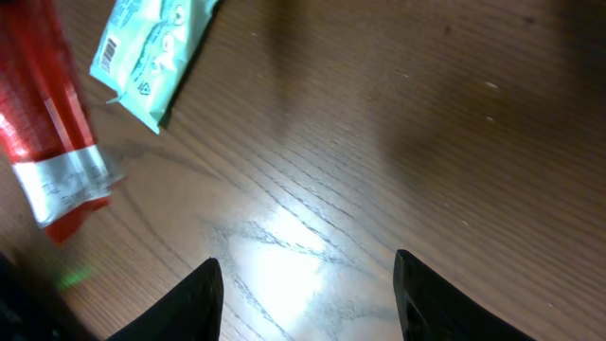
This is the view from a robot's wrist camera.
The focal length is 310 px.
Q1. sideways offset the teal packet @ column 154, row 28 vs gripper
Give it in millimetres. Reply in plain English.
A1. Just about 97 millimeters left.

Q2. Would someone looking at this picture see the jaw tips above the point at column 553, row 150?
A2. No.

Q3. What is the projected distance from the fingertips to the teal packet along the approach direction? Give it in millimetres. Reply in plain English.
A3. About 149 millimeters.

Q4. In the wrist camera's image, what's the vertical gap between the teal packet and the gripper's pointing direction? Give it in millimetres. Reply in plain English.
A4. 72 millimeters up in the tool frame.

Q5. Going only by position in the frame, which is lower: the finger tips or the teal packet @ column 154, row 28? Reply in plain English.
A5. In the frame, the finger tips appear lower than the teal packet @ column 154, row 28.

